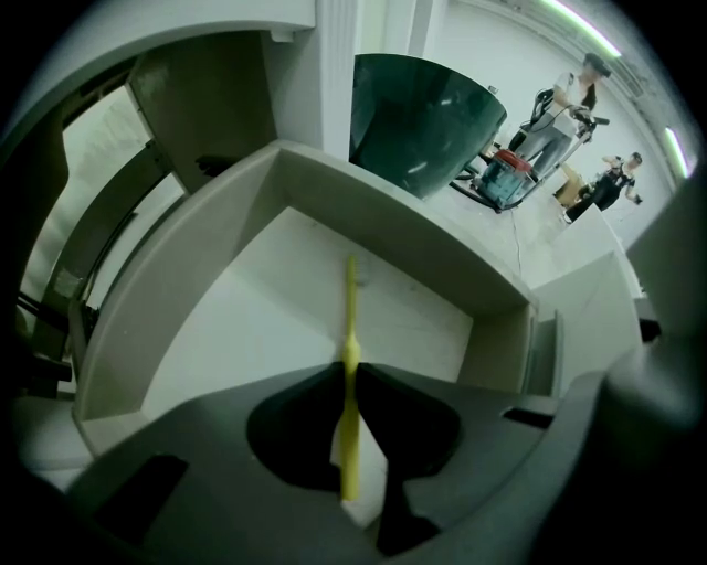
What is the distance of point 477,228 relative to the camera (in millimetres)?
920

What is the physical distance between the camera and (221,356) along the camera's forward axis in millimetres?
95

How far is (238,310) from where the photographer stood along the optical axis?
0.109 metres

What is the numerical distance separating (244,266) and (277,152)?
89 mm

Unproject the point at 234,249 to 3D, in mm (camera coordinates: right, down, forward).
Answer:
(-89, -25, 112)

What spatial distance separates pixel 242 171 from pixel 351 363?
0.473 ft

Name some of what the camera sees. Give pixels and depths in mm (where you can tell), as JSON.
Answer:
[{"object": "open white drawer", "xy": [210, 259], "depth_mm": 94}, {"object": "slim yellow stick", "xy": [349, 313]}]

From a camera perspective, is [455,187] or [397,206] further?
[455,187]

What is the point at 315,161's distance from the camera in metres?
0.099

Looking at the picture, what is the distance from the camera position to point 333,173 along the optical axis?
0.102 meters

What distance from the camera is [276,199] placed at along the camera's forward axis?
122 millimetres

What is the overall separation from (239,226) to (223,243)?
16mm

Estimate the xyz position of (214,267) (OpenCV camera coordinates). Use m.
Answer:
(-0.098, -0.011, 0.100)

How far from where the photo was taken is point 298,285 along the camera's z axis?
0.122 meters

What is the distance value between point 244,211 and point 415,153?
719 mm

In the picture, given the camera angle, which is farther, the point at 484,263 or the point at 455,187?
the point at 455,187

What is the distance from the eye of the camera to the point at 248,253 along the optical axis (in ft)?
0.400

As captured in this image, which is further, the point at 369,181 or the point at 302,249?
the point at 302,249
